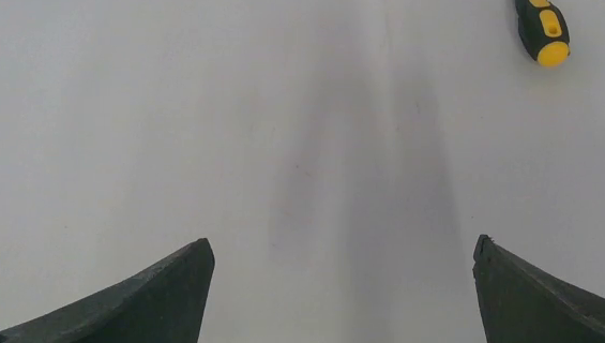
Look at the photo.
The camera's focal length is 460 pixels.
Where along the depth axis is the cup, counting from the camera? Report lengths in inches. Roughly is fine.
not found
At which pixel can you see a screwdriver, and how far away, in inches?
(539,26), 10 inches
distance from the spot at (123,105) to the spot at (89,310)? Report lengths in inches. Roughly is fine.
10
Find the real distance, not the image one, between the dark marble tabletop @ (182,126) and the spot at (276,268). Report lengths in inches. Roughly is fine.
dark marble tabletop not visible
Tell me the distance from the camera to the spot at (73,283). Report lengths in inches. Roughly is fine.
10
